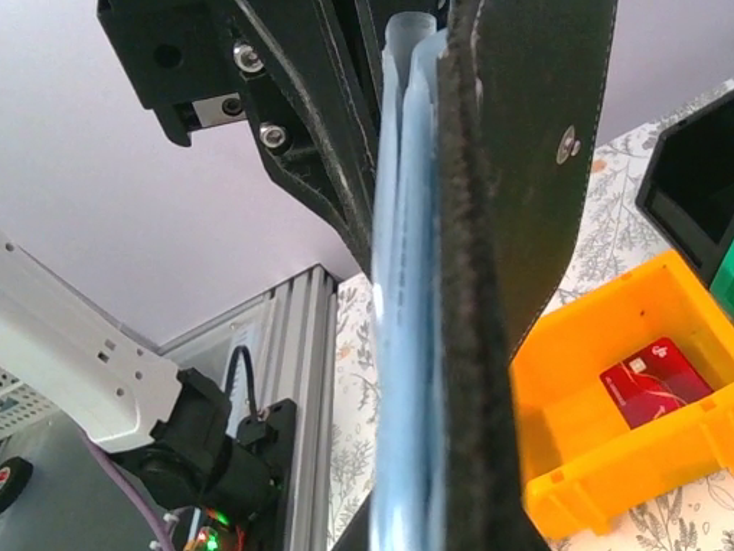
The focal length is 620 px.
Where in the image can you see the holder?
[515,232]

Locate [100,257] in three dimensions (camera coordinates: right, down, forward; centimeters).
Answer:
(-32.1, -2.1, 79.3)

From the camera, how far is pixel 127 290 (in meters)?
0.828

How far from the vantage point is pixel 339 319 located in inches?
27.20

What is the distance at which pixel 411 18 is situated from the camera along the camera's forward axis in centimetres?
9.8

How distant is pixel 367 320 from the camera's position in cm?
65.9

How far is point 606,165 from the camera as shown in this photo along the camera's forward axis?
599 mm

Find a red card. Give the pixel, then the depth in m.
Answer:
[655, 378], 0.389 m

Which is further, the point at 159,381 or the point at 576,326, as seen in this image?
the point at 159,381

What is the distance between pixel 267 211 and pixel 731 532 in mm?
573

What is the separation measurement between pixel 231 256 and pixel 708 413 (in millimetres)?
603

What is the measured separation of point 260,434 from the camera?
60.0 cm

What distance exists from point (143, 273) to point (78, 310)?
38.4 cm

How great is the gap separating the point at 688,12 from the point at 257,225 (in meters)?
0.518

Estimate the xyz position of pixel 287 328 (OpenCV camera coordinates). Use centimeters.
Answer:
(-9.0, 6.2, 73.5)

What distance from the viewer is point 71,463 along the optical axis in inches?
31.91

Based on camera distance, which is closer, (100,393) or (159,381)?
(100,393)

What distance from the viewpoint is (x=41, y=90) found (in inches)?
25.83

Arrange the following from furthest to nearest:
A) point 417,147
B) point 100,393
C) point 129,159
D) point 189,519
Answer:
1. point 129,159
2. point 189,519
3. point 100,393
4. point 417,147
